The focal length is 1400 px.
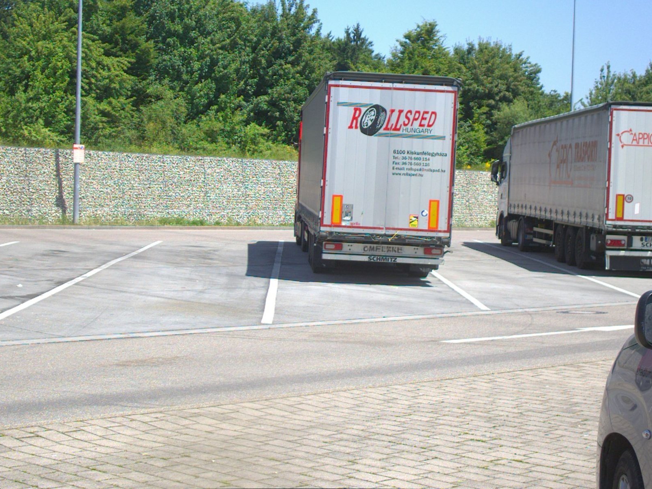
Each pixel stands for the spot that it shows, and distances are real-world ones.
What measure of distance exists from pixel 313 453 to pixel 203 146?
48.2 m

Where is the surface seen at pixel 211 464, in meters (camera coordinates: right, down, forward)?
(-0.63, 1.20, 7.66)

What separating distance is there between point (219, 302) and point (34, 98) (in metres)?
29.9

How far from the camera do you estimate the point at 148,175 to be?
50.8m

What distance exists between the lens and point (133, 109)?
52.6m

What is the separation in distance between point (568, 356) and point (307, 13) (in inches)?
1916

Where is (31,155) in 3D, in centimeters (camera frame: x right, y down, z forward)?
(-1001, -299, 4725)

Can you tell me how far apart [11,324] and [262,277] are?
10150 mm

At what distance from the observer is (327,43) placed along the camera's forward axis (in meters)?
62.8

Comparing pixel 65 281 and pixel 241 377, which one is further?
pixel 65 281

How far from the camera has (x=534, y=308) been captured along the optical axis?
2334 cm

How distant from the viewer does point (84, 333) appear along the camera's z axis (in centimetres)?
1704

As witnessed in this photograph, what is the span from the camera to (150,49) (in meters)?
55.7

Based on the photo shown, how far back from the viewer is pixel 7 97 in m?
49.6

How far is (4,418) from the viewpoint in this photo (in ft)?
32.2

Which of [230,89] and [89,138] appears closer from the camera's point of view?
[89,138]

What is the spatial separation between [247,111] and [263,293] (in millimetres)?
34995

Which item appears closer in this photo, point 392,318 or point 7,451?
point 7,451

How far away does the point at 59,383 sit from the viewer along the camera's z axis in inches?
471

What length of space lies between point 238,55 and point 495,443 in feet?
164

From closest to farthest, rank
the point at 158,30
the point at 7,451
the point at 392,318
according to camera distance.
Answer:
the point at 7,451 → the point at 392,318 → the point at 158,30

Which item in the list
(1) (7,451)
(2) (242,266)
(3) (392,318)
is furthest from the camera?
(2) (242,266)

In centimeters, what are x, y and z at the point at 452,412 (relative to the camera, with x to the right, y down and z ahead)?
(89, 117, 983)
